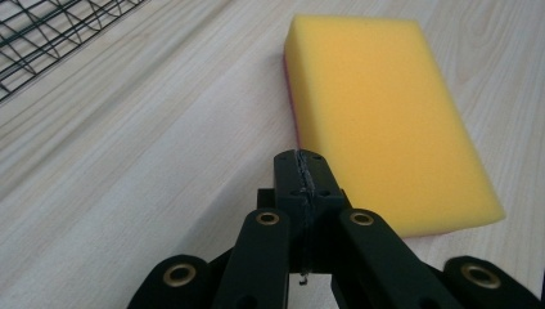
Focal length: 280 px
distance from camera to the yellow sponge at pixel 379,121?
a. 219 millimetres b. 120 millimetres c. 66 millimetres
b
